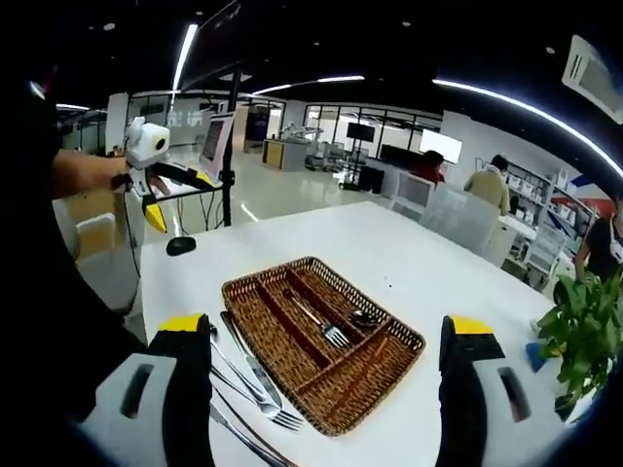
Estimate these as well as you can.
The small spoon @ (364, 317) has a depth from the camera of 40.4 cm.
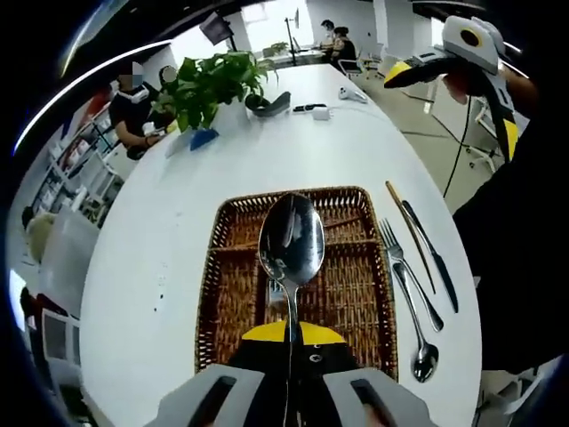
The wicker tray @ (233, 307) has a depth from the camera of 26.5 cm.
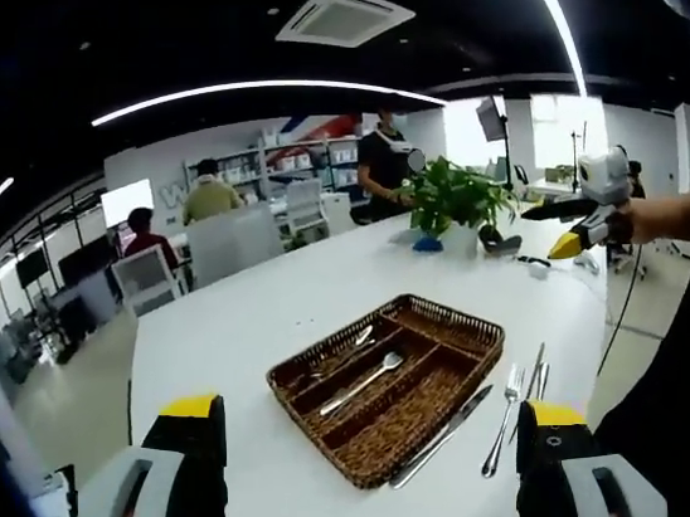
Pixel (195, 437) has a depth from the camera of 6.5 cm.
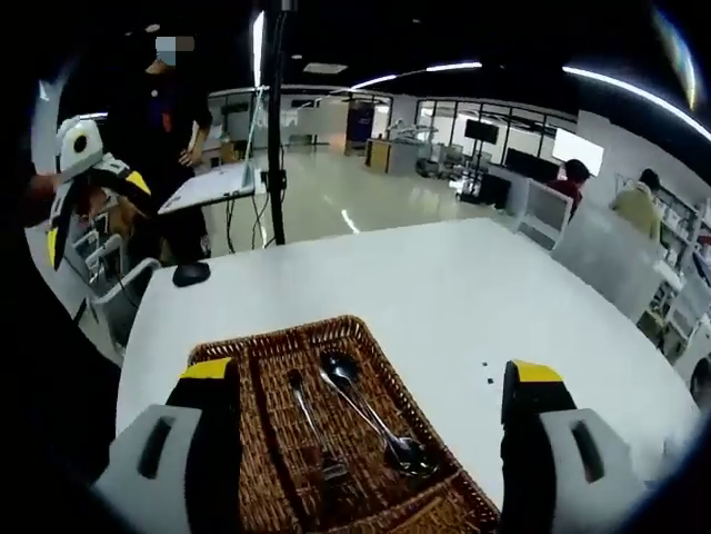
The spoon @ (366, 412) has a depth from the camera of 24.4 cm.
